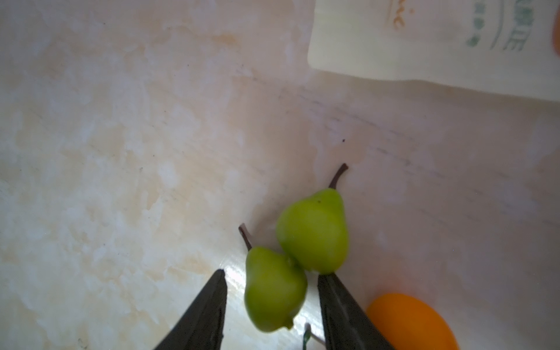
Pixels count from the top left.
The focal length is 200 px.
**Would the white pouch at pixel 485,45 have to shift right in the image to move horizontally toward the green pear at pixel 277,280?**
no

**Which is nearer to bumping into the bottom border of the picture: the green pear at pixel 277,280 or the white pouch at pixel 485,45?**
the green pear

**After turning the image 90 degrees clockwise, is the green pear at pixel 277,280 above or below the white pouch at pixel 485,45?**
above

